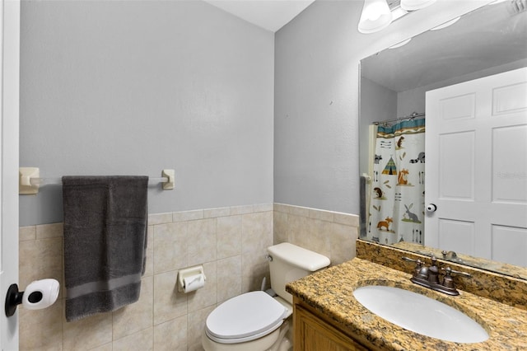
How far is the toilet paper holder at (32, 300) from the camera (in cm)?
58.2
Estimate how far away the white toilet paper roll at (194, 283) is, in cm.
135.2
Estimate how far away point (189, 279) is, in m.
1.382
